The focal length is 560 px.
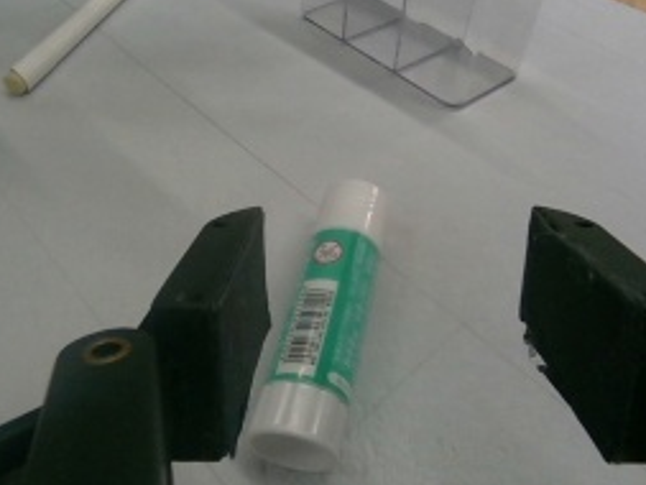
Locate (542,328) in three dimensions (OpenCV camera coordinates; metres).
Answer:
(0.037, 0.014, 0.093)

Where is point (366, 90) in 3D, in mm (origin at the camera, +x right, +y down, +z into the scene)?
(23, -79, 284)

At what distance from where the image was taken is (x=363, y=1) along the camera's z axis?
28.5 centimetres

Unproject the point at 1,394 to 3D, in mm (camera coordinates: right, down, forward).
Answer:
(-96, 45, 171)

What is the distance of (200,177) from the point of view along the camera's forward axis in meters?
0.236

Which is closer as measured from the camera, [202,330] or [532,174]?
[202,330]

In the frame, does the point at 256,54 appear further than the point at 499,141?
Yes

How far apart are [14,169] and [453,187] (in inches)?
7.32

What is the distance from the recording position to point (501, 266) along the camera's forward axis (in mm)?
209

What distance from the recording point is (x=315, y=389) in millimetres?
147

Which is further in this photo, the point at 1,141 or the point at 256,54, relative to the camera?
the point at 256,54

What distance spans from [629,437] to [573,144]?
0.713 feet

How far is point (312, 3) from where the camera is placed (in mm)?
320

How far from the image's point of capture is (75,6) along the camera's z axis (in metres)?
0.335

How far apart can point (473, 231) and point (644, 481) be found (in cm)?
10.2

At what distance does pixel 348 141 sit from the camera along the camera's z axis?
10.07 inches

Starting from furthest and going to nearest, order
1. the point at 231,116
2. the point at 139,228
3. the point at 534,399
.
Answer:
the point at 231,116, the point at 139,228, the point at 534,399

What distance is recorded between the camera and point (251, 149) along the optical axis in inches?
9.83

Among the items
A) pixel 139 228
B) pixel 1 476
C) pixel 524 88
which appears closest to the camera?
pixel 1 476

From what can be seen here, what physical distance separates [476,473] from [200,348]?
116 millimetres

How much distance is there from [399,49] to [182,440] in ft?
0.811

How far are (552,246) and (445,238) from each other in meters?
0.129

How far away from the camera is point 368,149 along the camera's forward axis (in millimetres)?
253
